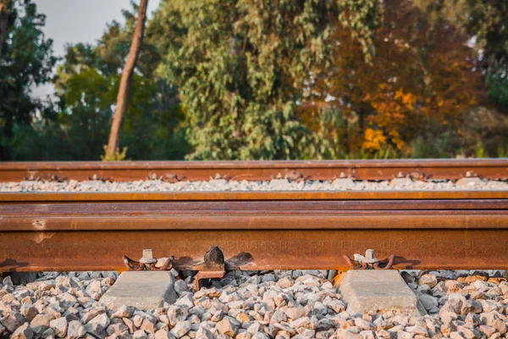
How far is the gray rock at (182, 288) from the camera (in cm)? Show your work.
Edge pixels: (177, 280), (183, 295)
Physical size ≈ 9.9 cm
Size in pixels = √((183 - 177)² + (295 - 280)²) = 16 px
Focal length ≈ 490 px
Distance from the camera = focal length · physical size / size in pixels = 490 · 9.9 / 16 = 303.2 cm
